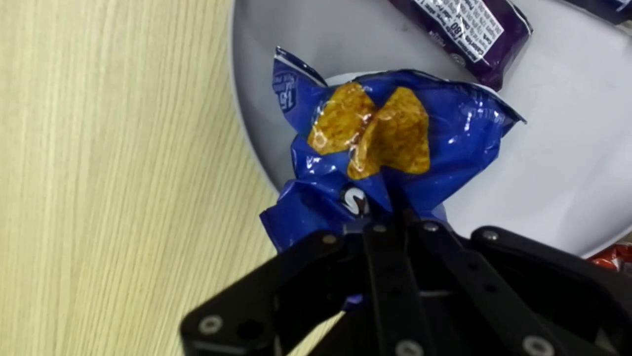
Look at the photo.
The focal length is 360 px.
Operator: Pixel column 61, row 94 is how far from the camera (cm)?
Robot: 20.6 cm.
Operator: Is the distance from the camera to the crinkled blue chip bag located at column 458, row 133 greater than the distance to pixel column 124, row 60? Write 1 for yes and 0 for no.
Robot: 0
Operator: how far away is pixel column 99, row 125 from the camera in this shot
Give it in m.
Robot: 0.210 m.
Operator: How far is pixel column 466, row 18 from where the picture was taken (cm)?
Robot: 16.2 cm.
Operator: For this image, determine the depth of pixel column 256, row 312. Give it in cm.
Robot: 8.7 cm.
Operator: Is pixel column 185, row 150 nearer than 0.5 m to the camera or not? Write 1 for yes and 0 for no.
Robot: 1
